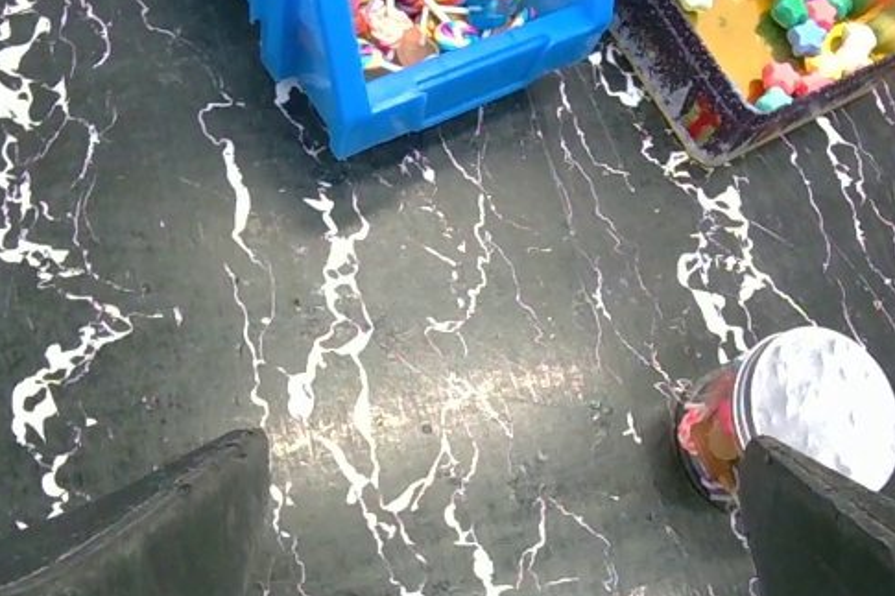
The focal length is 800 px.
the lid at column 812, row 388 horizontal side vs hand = right
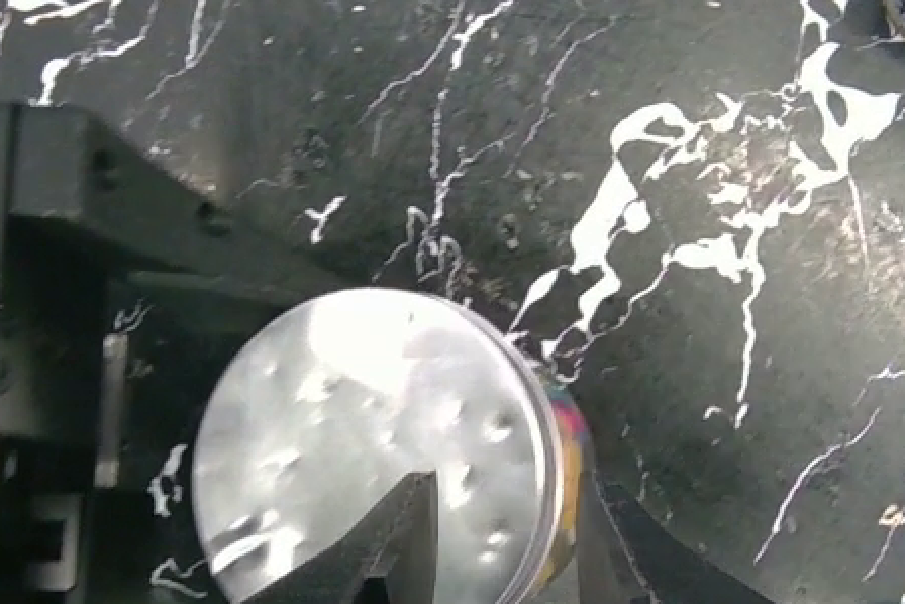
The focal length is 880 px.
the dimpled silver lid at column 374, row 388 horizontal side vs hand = left
